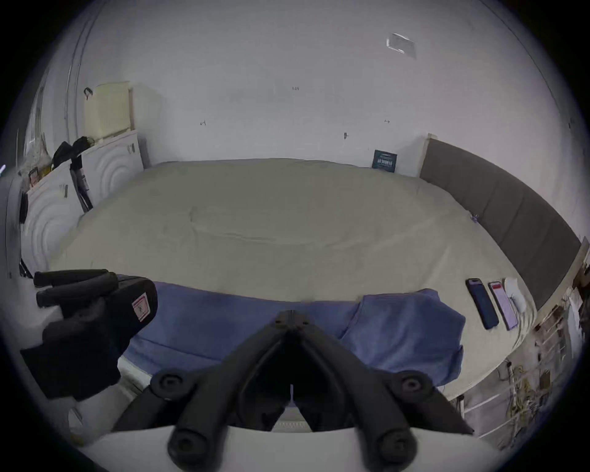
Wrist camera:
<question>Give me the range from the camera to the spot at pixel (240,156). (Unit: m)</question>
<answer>1.097 metres</answer>
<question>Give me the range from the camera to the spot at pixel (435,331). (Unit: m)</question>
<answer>0.164 metres</answer>
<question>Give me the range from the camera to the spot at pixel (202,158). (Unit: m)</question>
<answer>1.103 metres</answer>
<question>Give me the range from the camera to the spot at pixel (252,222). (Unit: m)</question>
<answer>0.432 metres</answer>
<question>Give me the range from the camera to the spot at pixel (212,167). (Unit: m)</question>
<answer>0.859 metres</answer>
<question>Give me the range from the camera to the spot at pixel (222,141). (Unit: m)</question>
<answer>1.031 metres</answer>
